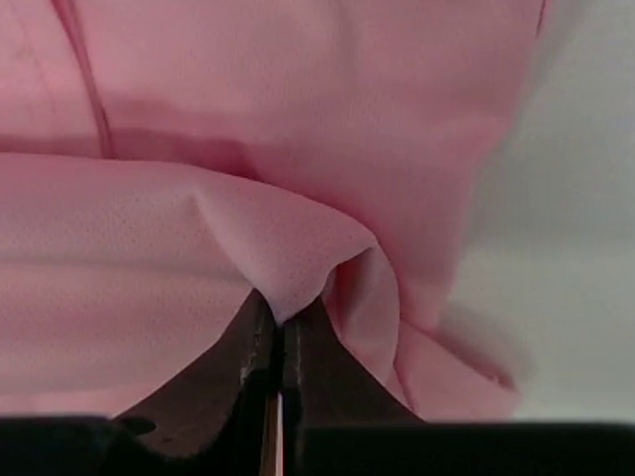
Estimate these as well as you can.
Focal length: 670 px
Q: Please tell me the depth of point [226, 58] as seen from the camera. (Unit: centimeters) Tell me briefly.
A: That's 14 centimeters.
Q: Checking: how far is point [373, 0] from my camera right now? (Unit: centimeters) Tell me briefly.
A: 12 centimeters from the camera.
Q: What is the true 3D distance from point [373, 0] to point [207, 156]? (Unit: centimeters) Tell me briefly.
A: Roughly 5 centimeters in a straight line.
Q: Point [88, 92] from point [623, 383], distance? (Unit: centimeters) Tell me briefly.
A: I get 14 centimeters.
